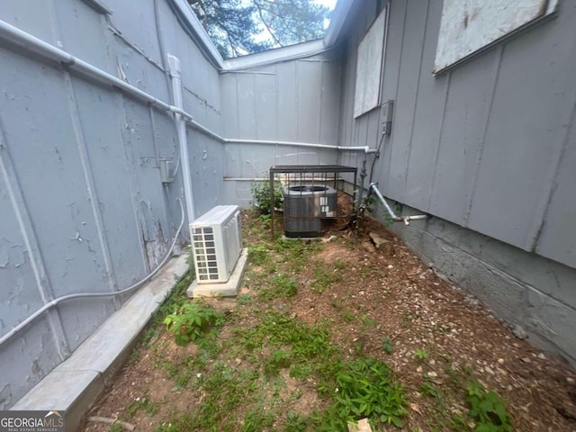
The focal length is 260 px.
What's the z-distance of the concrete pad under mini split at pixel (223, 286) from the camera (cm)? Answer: Roughly 221.7 cm.
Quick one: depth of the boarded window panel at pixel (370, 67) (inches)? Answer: Roughly 132.7 in.
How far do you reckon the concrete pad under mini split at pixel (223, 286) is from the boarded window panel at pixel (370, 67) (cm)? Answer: Roughly 317.7 cm.
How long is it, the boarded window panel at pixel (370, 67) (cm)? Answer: Roughly 139.3 cm.
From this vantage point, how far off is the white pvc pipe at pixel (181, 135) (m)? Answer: Roughly 2.915 m.
